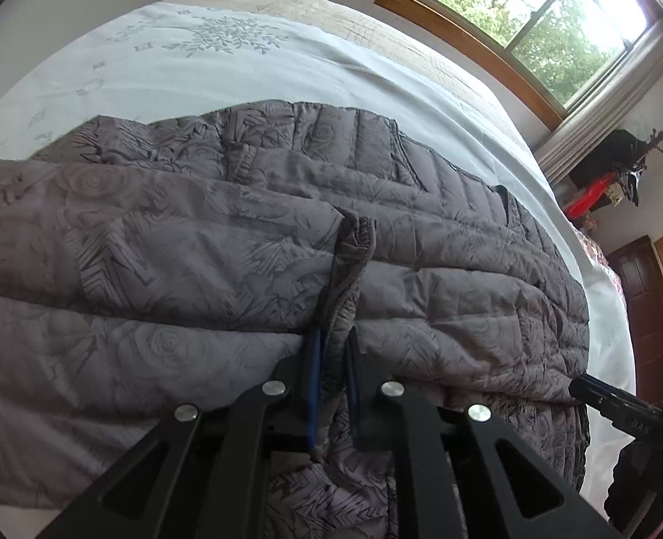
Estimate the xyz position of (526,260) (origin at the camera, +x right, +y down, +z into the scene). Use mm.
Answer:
(158, -7, 188)

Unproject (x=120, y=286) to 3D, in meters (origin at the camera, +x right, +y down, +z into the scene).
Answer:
(-0.084, 0.007, 0.088)

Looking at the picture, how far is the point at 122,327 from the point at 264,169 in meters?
0.10

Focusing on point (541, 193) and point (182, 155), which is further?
point (541, 193)

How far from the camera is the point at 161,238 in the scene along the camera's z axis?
10.0 centimetres

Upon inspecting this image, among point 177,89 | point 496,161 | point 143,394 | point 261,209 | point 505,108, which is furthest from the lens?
point 505,108

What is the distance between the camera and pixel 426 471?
4.6cm

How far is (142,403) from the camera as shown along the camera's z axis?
7.9 centimetres

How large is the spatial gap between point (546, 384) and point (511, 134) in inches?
22.52

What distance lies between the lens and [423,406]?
0.07 m

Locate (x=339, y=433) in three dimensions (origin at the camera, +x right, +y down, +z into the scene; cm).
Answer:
(0.4, 7.2, 10.8)

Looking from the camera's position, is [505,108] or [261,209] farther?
[505,108]

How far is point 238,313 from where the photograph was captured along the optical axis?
4.09 inches

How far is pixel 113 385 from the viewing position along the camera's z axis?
0.250 feet

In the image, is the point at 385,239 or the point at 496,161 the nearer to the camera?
the point at 385,239

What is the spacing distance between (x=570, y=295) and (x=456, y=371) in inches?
8.78

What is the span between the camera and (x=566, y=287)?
224mm

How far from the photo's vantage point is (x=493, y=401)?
0.455ft

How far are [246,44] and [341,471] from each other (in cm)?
39.8

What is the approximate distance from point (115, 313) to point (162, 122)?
13.8cm

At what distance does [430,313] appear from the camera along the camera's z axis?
5.42 inches

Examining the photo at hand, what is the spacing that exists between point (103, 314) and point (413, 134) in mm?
294

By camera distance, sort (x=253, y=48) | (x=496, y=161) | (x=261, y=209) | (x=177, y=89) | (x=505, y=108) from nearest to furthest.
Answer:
(x=261, y=209)
(x=177, y=89)
(x=253, y=48)
(x=496, y=161)
(x=505, y=108)
